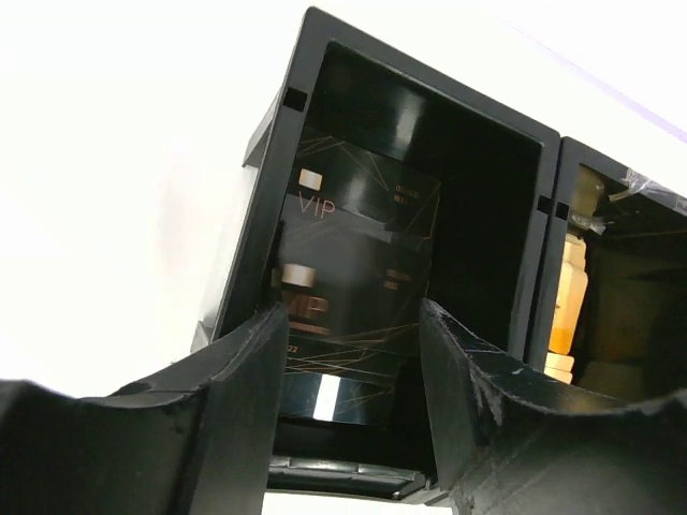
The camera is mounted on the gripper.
The estimated distance from the black tray at [263, 205] to point [221, 283] is 3 inches.
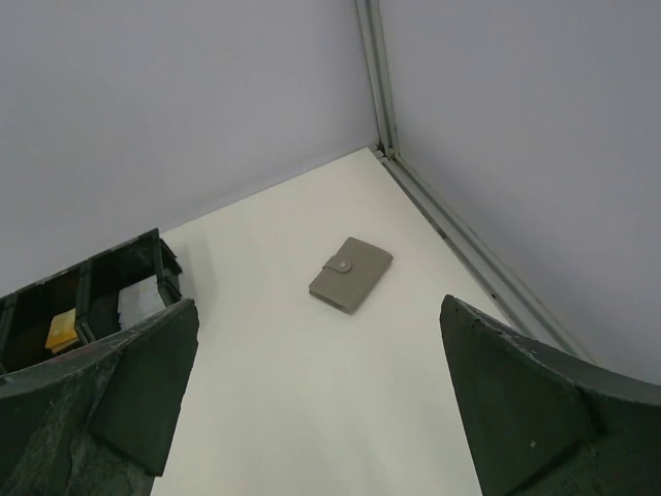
The estimated distance from point [584, 358] to the card holder at [351, 274] is 11 inches.
